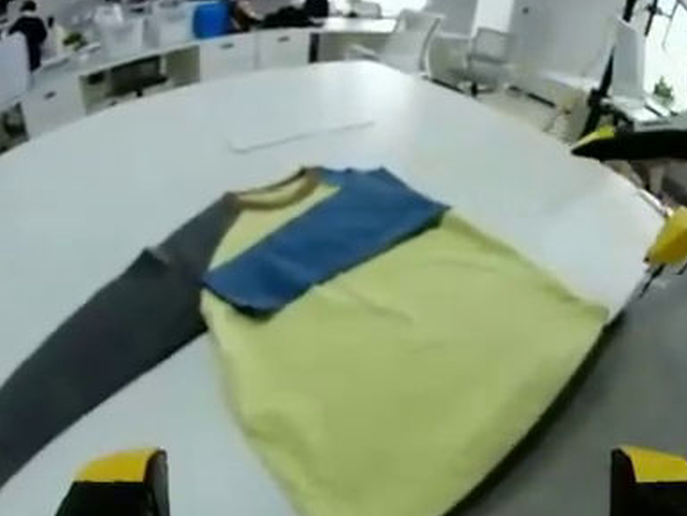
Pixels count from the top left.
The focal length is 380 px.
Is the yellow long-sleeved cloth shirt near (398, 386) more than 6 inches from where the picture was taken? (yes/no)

yes

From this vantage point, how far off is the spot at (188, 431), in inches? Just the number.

9.7

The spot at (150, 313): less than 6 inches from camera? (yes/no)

no

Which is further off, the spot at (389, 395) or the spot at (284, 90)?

spot at (284, 90)

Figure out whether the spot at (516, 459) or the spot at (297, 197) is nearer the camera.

spot at (516, 459)

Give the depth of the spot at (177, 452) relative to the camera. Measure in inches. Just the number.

9.2

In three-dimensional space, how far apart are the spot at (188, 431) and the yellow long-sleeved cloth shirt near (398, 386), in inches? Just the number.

6.7

